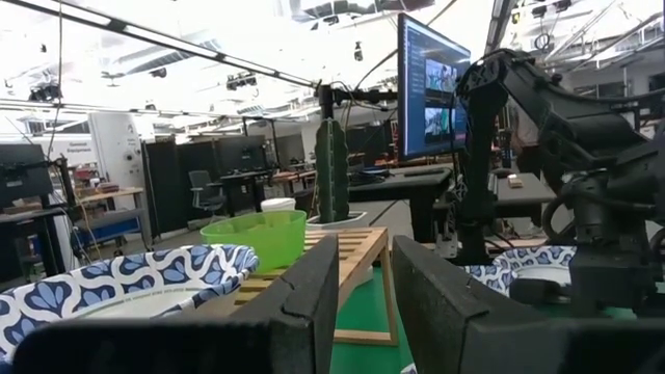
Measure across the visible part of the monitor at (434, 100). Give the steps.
True span ≈ 42.7 cm
Edges: (434, 31), (434, 154)
Span in the image = 154 − 31 = 123 px
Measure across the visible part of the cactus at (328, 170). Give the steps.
True span ≈ 6.4 cm
Edges: (316, 171), (347, 170)
Span in the image = √((347 − 316)² + (171 − 170)²) = 31 px
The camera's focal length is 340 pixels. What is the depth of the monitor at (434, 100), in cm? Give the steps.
Distance from the camera = focal length × true span ÷ span in the image = 340 × 42.7 ÷ 123 = 118.0 cm
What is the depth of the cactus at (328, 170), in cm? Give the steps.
Distance from the camera = focal length × true span ÷ span in the image = 340 × 6.4 ÷ 31 = 70.2 cm
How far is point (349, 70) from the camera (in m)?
4.989
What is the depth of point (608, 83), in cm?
461.7
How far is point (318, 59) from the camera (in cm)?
501.4
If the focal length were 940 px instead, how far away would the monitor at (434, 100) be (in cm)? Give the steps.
Distance from the camera = focal length × true span ÷ span in the image = 940 × 42.7 ÷ 123 = 326.3 cm
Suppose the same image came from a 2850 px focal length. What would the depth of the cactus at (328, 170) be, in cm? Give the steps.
Distance from the camera = focal length × true span ÷ span in the image = 2850 × 6.4 ÷ 31 = 588.4 cm
